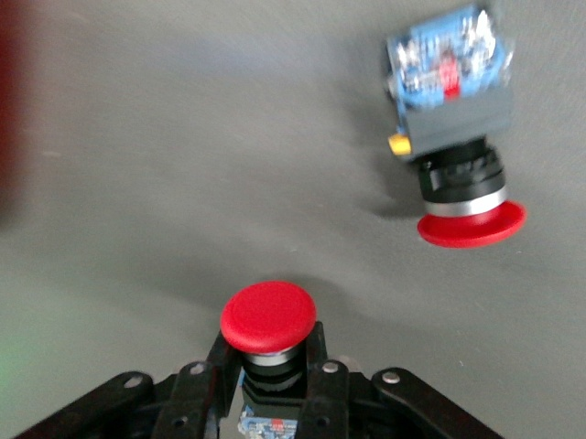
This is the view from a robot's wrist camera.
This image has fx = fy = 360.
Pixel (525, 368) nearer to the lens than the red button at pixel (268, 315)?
nope
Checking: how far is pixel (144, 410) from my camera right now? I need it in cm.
10.5 centimeters
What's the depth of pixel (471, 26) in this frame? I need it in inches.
4.2 inches
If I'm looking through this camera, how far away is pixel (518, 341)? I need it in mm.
176 millimeters
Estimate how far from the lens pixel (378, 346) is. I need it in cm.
18.9 centimeters
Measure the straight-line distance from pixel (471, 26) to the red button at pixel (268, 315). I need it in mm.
120 millimeters
